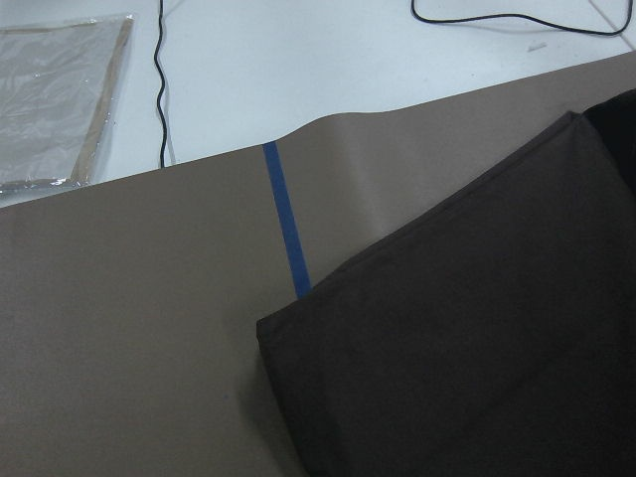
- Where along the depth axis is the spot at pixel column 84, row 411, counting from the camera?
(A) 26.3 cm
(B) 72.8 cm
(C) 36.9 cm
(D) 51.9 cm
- A
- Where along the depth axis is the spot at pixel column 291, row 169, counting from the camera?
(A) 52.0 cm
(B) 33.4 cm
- B
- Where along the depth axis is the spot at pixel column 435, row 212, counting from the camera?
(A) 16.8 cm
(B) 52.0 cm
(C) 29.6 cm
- C
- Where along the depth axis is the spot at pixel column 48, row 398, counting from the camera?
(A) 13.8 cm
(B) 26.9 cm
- B
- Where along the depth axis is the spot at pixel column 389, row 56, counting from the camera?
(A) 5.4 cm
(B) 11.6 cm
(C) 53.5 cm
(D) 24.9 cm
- C
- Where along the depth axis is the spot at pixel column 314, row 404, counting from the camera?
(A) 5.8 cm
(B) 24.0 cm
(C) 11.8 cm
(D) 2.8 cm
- B
